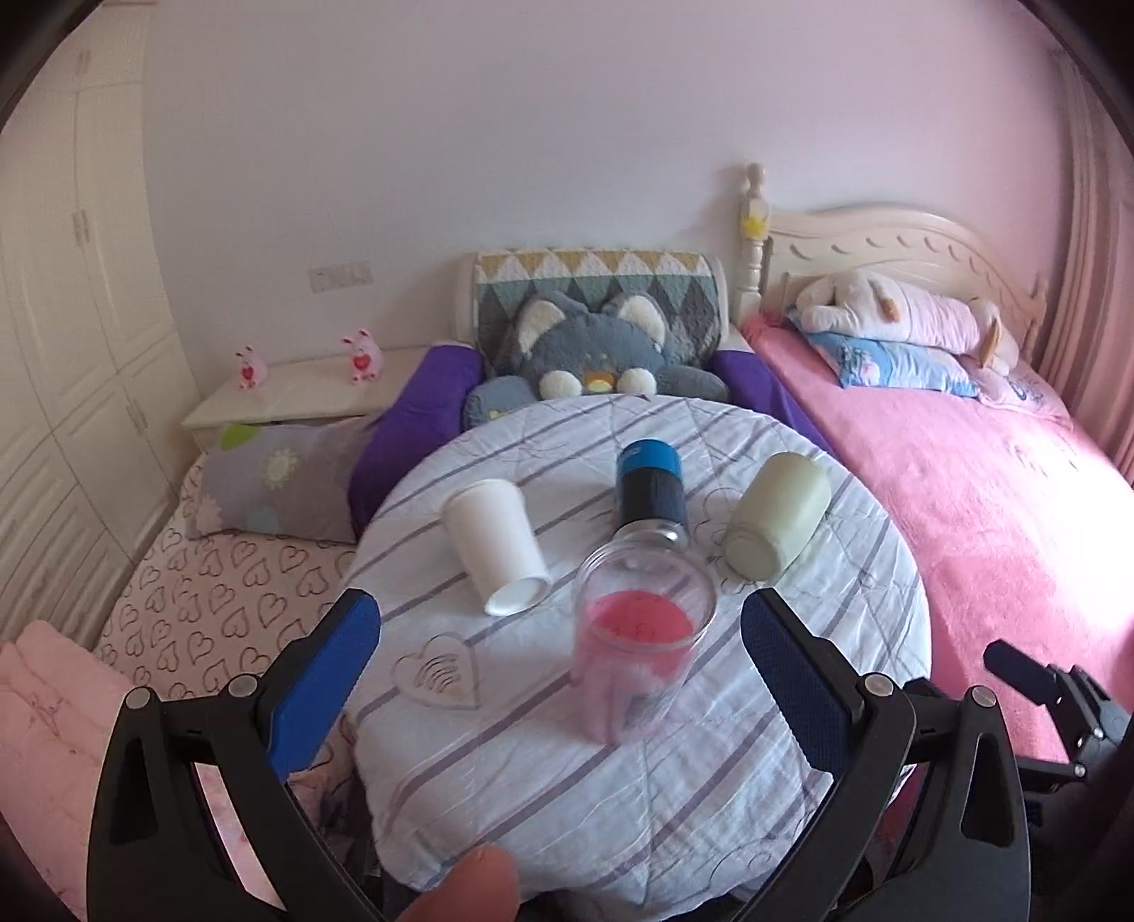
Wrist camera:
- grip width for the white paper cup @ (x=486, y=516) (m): 0.060
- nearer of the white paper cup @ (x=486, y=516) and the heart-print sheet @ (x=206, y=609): white paper cup
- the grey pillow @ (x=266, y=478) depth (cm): 97.0
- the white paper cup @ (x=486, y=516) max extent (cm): 10.8
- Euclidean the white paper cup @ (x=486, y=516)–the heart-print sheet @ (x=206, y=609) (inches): 38.3
